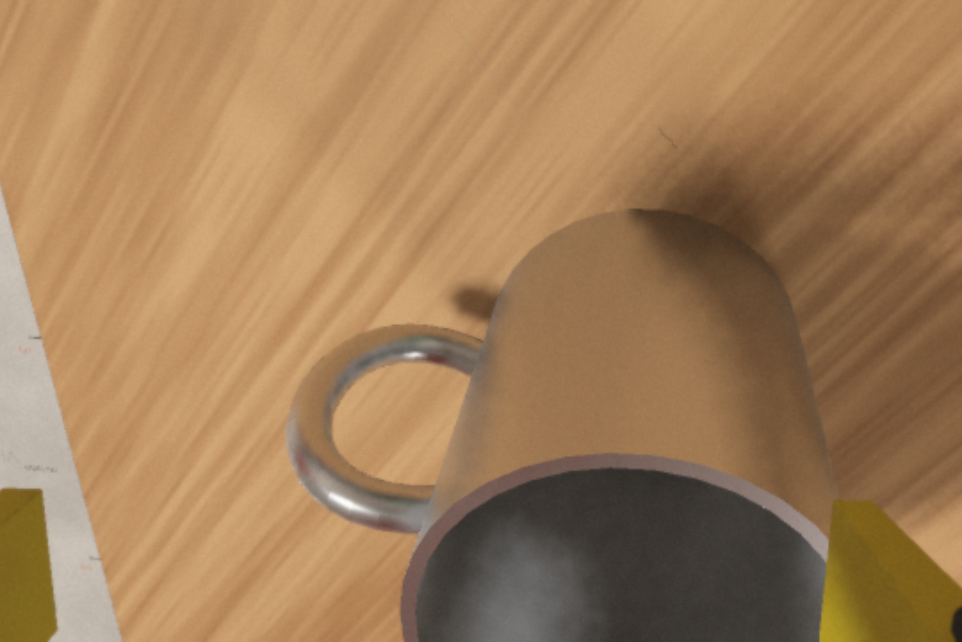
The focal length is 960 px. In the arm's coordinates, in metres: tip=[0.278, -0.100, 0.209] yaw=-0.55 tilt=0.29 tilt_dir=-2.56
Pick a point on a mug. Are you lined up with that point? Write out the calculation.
Mug: at (601, 389)
Spot straight below the gripper: (547, 198)
Gap right in the image ≈ 0.019 m
Gap up in the image ≈ -0.002 m
Image right, in the arm's axes = (cos(yaw), sin(yaw)) = (cos(-0.55), sin(-0.55)) = (0.853, -0.523)
Image up, in the arm's axes = (-sin(yaw), cos(yaw)) = (0.523, 0.853)
Move = gap right · image right + gap up · image up = 0.019 · (0.853, -0.523) + (-0.002) · (0.523, 0.853) = (0.015, -0.012) m
New position = tip + move = (0.278, -0.100) + (0.015, -0.012) = (0.293, -0.112) m
Distance to move = √(0.015² + (-0.012)²) = 0.019 m
Lined up (within 0.02 m)? 0.019 < 0.02, so yes
